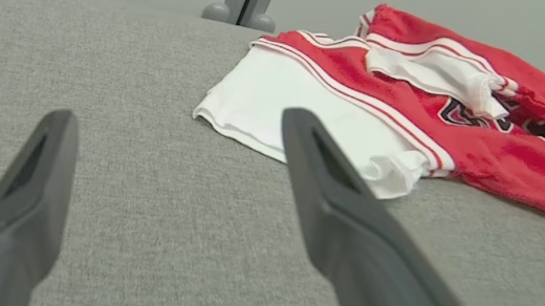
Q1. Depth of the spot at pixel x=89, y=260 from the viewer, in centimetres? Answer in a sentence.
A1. Measured from the camera, the spot at pixel x=89, y=260 is 19 cm away.

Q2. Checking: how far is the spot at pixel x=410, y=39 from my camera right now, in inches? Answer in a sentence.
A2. The distance between the lens and the spot at pixel x=410, y=39 is 18 in.

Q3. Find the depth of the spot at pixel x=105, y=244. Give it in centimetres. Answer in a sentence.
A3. The spot at pixel x=105, y=244 appears at a camera distance of 20 cm.

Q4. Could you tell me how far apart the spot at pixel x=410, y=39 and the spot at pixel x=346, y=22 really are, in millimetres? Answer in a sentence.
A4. The spot at pixel x=410, y=39 and the spot at pixel x=346, y=22 sit about 333 mm from each other.

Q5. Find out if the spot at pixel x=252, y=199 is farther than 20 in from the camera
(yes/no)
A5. no

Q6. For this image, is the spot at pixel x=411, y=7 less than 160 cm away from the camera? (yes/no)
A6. yes

